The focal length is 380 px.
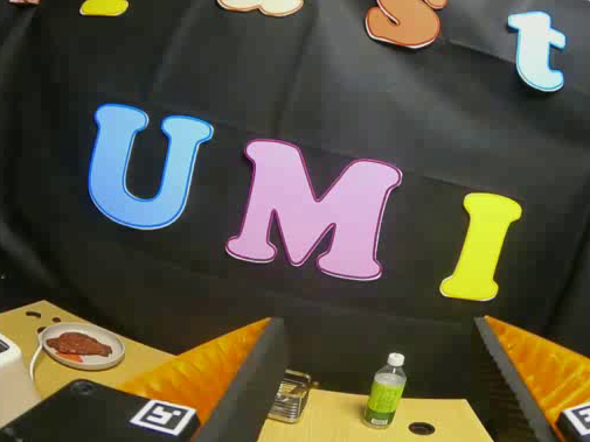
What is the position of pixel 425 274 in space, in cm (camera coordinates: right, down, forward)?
(29.4, 14.8, 83.9)

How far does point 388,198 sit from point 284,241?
25.7 cm

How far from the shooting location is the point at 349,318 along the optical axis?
34.01 inches

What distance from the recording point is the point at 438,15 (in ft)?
2.578

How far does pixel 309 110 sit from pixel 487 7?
59.2 centimetres

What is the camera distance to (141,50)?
855 mm

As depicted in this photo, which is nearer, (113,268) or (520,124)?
(520,124)

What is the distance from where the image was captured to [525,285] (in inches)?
32.45

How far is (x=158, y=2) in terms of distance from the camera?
847mm

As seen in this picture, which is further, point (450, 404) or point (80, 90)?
point (80, 90)

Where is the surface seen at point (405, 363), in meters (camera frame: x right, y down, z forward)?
(0.250, 0.413, 0.864)

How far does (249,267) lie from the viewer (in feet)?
2.866

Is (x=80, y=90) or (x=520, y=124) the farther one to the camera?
(x=80, y=90)

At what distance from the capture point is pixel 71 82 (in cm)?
88.1

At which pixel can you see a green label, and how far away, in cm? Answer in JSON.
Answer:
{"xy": [386, 391], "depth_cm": 63.7}

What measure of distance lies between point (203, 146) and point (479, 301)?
2.551 feet

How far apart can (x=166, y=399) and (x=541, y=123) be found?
3.297 ft

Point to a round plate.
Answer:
[82, 346]

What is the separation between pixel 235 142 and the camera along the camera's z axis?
0.850 m
